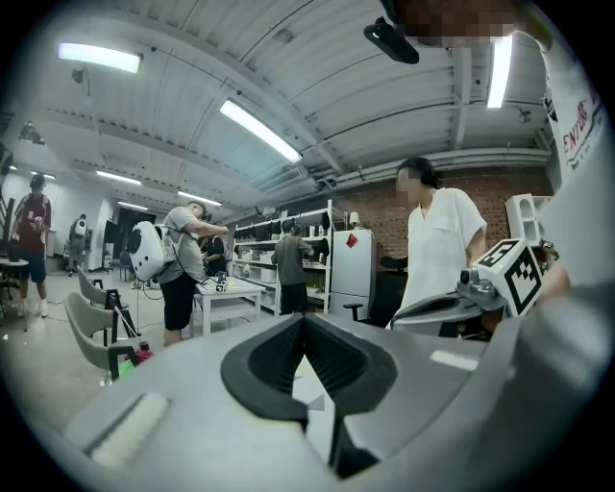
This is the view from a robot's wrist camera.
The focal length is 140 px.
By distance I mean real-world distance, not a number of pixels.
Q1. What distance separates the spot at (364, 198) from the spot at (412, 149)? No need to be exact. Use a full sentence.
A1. The estimated distance from the spot at (412, 149) to the spot at (364, 198) is 1.2 meters.

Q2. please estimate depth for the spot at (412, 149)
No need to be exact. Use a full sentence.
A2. The z-distance from the camera to the spot at (412, 149) is 1.8 meters.

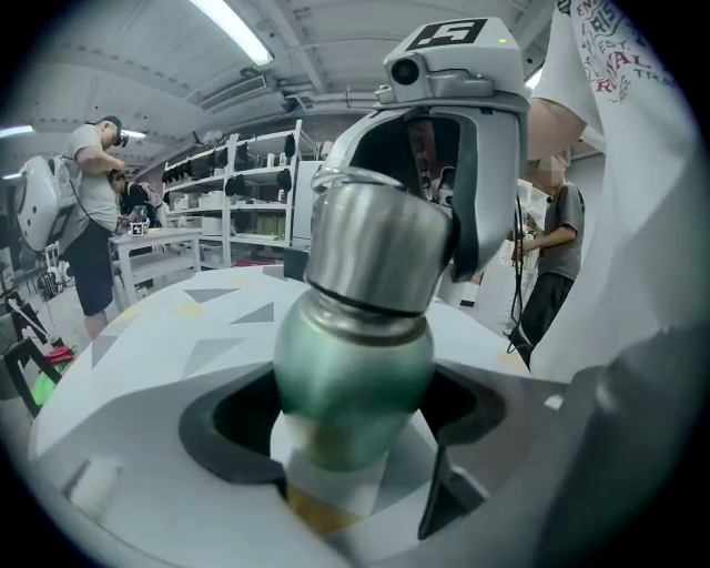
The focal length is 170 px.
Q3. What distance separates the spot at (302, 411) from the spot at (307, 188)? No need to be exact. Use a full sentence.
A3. The estimated distance from the spot at (307, 188) to the spot at (302, 411) is 1.9 meters.

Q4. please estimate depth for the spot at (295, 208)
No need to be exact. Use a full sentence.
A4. The z-distance from the camera to the spot at (295, 208) is 1.7 meters.

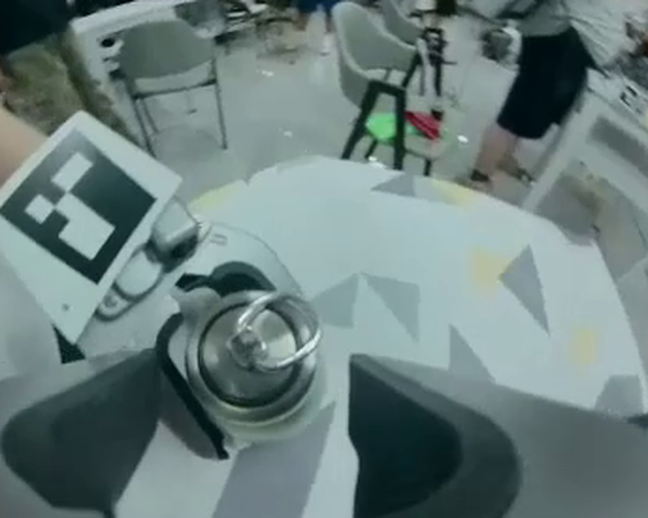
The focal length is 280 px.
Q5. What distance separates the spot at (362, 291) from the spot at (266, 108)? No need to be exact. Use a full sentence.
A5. The estimated distance from the spot at (266, 108) to the spot at (362, 291) is 1.9 meters.

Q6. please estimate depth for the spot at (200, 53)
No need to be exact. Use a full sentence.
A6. The z-distance from the camera to the spot at (200, 53) is 0.9 meters.

